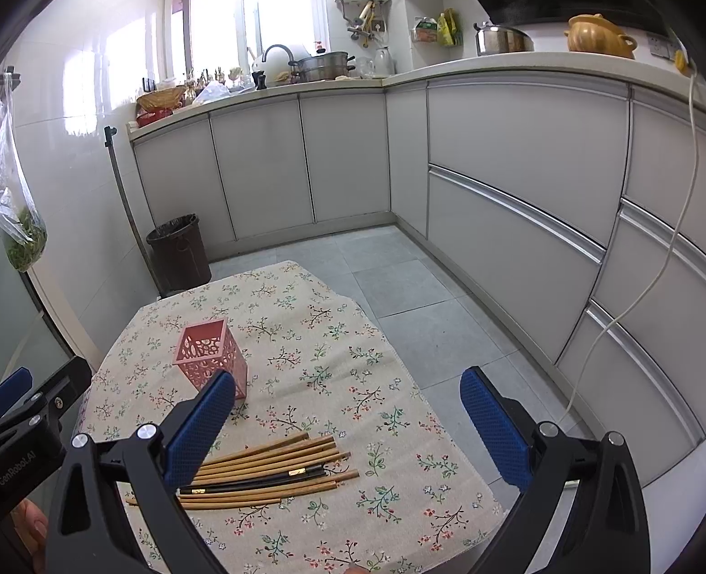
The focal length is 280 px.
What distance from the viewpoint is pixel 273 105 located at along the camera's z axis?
99.6 centimetres

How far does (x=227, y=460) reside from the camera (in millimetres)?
282

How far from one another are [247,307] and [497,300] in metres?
0.687

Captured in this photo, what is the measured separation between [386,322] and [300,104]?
0.988m

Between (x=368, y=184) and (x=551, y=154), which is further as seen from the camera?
(x=368, y=184)

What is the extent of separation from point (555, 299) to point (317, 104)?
46.10 inches

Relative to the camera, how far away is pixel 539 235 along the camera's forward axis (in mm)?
541

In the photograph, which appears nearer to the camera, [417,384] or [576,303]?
[576,303]

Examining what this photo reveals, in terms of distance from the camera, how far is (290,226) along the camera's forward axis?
134.5 cm

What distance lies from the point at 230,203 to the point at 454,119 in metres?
1.015

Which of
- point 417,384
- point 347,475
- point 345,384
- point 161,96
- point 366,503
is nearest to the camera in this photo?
point 366,503

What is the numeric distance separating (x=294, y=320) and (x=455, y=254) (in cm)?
67.6

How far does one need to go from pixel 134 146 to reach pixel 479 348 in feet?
5.255

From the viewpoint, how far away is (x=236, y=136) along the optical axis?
1.025 meters

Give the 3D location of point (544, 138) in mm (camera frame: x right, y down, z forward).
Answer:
(414, -324, 433)

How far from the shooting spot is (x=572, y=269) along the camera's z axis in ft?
1.522

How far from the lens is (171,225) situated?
42.89 inches

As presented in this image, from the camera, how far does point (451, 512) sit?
0.704 feet

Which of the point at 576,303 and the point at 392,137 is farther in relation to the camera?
the point at 392,137

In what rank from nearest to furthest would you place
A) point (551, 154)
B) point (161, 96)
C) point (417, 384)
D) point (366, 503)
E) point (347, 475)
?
point (366, 503) → point (347, 475) → point (551, 154) → point (417, 384) → point (161, 96)

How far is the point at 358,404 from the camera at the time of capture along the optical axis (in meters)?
0.353

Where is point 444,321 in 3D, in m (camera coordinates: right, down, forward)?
(0.292, 0.107, 0.853)

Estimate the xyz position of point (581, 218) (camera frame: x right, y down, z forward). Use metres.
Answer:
(0.461, -0.140, 0.410)
